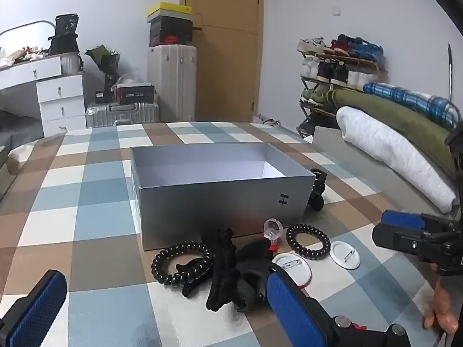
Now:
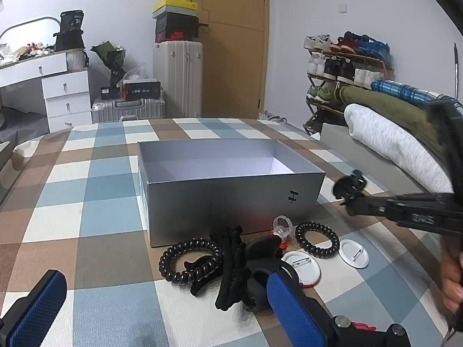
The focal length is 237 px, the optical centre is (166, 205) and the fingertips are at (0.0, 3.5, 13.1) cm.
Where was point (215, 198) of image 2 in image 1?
[206, 202]
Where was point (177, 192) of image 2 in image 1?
[169, 196]
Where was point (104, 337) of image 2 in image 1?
[99, 339]
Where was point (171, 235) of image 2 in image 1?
[164, 238]
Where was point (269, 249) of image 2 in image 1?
[259, 251]
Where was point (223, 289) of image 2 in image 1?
[213, 290]
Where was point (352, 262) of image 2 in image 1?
[343, 263]
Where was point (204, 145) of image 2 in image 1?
[197, 149]
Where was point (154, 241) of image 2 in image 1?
[147, 244]
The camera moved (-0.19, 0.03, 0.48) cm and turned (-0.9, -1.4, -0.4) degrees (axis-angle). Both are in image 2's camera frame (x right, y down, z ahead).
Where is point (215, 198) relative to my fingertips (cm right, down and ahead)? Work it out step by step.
In image 1: (206, 202)
Lens distortion: small
Without the rotation = (206, 202) rotated by (0.9, 1.4, 0.4) degrees = (212, 199)
Shift in x = 212 − 215 = -3 px, too small to triangulate
Estimated depth ≈ 18.8 cm
Right of the camera = (x − centre x) × depth ÷ focal length = (215 − 166) × 18.8 ÷ 237 = 3.9 cm
Down from the camera = (y − centre y) × depth ÷ focal length = (198 − 205) × 18.8 ÷ 237 = -0.6 cm
Offset = (right, down, depth) − fingertips = (3.9, -0.6, 18.8) − (0.0, 3.5, 13.1) = (3.9, -4.1, 5.7) cm
Is that point where the fingertips would close? no
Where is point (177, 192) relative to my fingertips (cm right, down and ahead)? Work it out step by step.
In image 1: (169, 196)
Lens distortion: small
Without the rotation = (169, 196) rotated by (0.9, 1.4, 0.4) degrees = (175, 192)
Shift in x = 175 − 177 = -2 px, too small to triangulate
Estimated depth ≈ 17.9 cm
Right of the camera = (x − centre x) × depth ÷ focal length = (177 − 166) × 17.9 ÷ 237 = 0.8 cm
Down from the camera = (y − centre y) × depth ÷ focal length = (192 − 205) × 17.9 ÷ 237 = -1.0 cm
Offset = (right, down, depth) − fingertips = (0.8, -1.0, 17.9) − (0.0, 3.5, 13.1) = (0.8, -4.5, 4.8) cm
Is that point where the fingertips would close? no
